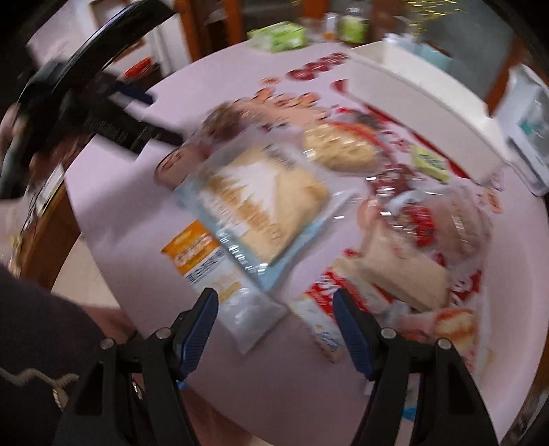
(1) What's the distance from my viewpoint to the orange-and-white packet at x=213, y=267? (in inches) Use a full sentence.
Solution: The orange-and-white packet at x=213, y=267 has a depth from the camera of 6.7 inches.
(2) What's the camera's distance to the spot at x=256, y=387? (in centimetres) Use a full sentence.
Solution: The spot at x=256, y=387 has a depth from the camera of 14.8 centimetres.
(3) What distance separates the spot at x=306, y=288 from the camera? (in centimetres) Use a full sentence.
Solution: From the lens, the spot at x=306, y=288 is about 18.0 centimetres away.
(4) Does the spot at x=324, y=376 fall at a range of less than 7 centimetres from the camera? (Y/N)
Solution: N
